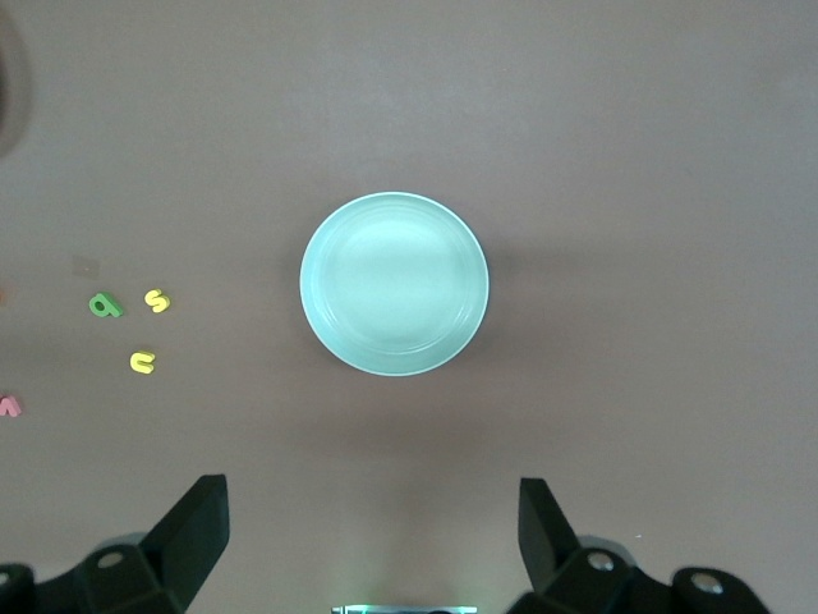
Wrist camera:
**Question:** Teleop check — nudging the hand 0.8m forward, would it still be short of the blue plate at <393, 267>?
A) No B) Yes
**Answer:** A

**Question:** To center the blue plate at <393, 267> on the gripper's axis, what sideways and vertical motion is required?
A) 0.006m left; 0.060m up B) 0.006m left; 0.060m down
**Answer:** A

